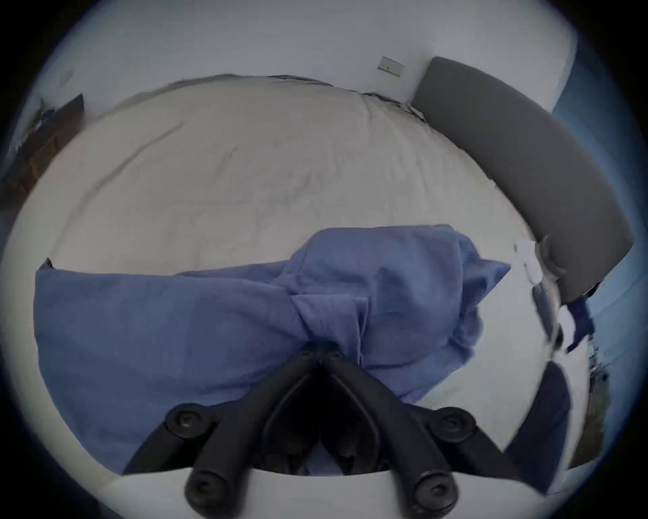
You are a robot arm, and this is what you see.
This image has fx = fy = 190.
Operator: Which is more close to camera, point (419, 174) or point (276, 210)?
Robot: point (276, 210)
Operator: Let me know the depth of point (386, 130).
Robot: 42.7 cm
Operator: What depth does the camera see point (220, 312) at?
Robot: 11.4 cm
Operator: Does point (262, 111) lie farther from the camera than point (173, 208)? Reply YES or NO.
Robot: YES
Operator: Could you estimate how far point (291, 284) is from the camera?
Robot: 13.6 cm
